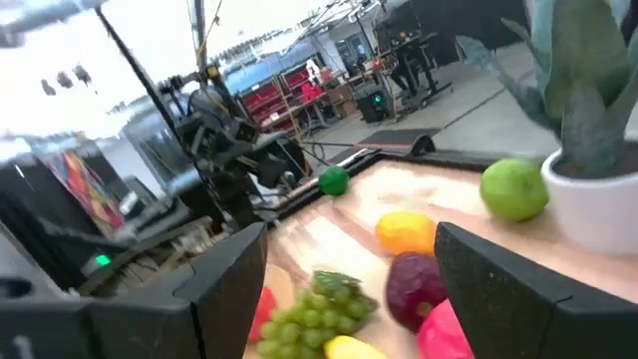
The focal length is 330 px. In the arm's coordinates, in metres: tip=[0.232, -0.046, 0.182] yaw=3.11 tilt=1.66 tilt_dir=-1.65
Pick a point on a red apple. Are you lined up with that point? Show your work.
Red apple: at (415, 287)
Spot straight below the gripper: below the image
Offset right in the image ≈ 0.002 m
Offset up in the image ≈ 0.148 m
Image right, in the arm's axes = (cos(yaw), sin(yaw)) = (cos(3.11), sin(3.11)) = (-1.000, 0.032)
Image up, in the arm's axes = (-sin(yaw), cos(yaw)) = (-0.032, -1.000)
Move = offset right × image right + offset up × image up = 0.002 × (-1.000, 0.032) + 0.148 × (-0.032, -1.000) = (-0.007, -0.148) m
New position = tip + move = (0.232, -0.046) + (-0.007, -0.148) = (0.225, -0.194) m
Length of the move = √((-0.007)² + (-0.148)²) = 0.148 m
Lined up (within 0.02 m)? 0.148 ≥ 0.02, so no
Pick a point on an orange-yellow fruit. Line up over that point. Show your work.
Orange-yellow fruit: at (406, 228)
Spot straight below the gripper: below the image
Offset right in the image ≈ 0.022 m
Offset up in the image ≈ 0.263 m
Image right, in the arm's axes = (cos(yaw), sin(yaw)) = (cos(3.11), sin(3.11)) = (-1.000, 0.032)
Image up, in the arm's axes = (-sin(yaw), cos(yaw)) = (-0.032, -1.000)
Move = offset right × image right + offset up × image up = 0.022 × (-1.000, 0.032) + 0.263 × (-0.032, -1.000) = (-0.030, -0.262) m
New position = tip + move = (0.232, -0.046) + (-0.030, -0.262) = (0.202, -0.308) m
Length of the move = √((-0.030)² + (-0.262)²) = 0.264 m
Already lined up (within 0.02 m)? 0.264 ≥ 0.02, so no
